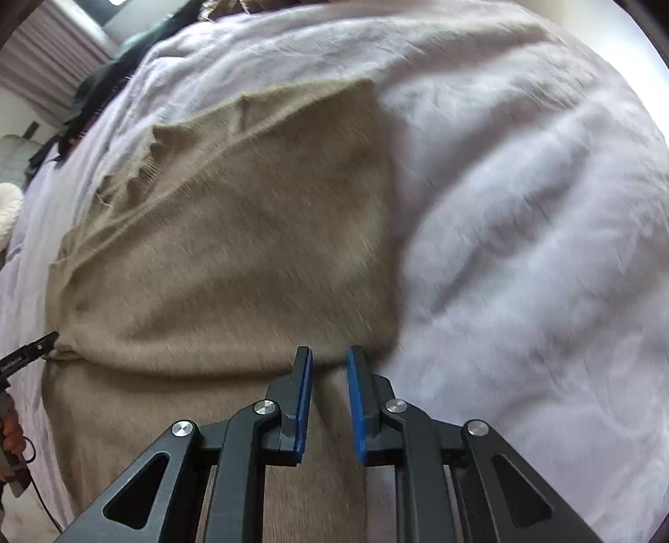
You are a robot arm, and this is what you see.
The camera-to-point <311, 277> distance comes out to 13.0 cm.
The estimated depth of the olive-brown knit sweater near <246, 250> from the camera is 13.7 cm.
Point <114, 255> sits 18.9 cm from the camera.
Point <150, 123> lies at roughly 25.6 cm from the camera.
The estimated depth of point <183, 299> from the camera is 14.3 cm.
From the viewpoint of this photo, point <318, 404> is 11.5 cm away.
